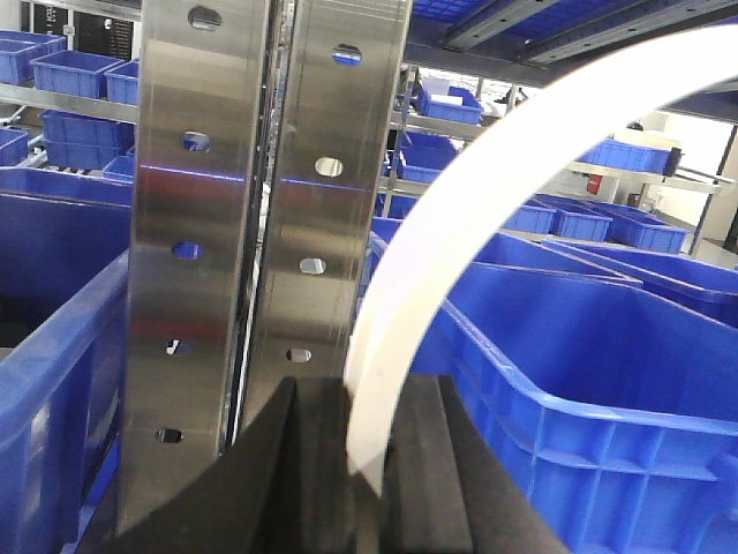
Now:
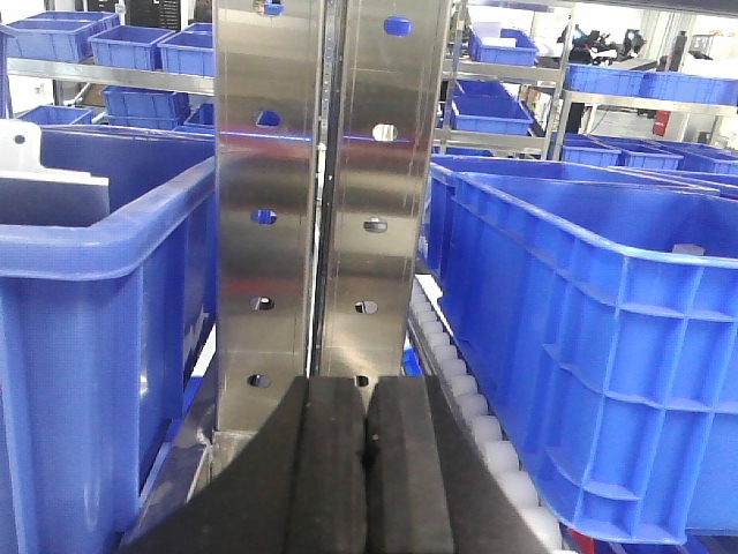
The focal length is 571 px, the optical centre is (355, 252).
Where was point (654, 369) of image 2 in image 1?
[568, 516]
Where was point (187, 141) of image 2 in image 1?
[115, 207]
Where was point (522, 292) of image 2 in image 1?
hidden
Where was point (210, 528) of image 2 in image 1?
on the gripper
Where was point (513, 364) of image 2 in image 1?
hidden
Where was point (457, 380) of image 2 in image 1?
hidden
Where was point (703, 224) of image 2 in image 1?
[626, 316]
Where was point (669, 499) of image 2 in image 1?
out of view
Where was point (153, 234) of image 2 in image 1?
[46, 387]
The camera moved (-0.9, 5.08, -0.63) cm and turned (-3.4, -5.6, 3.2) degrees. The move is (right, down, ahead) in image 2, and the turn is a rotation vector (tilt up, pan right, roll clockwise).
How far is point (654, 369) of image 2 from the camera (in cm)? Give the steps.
Match in image 1: (568, 516)
Lens distortion: small
Without the rotation = (568, 516) rotated by (3.4, 5.6, -3.2) degrees = (642, 472)
Disparity in y = 472 - 369 = 103 px
Pixels from centre = 472 - 252 = 220 px
Depth = (focal length * move down - pixels from centre * move ahead) / disparity = (571 * 5.08 - 220 * (-0.63)) / 103 = (2900.68 - (-138.6)) / 103 = 3039.28 / 103 = 29.5 cm
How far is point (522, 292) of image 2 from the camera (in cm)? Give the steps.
Match in image 1: hidden, so can't triangulate
Depth: about 41.7 cm
